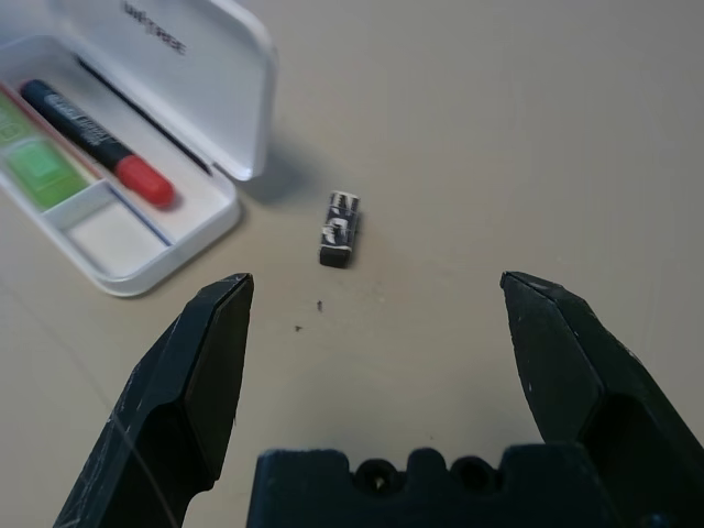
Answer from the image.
Before I do anything, I need to know how wide the red marker is. Answer in a sentence.

In reality, the red marker is 0.016 m wide.

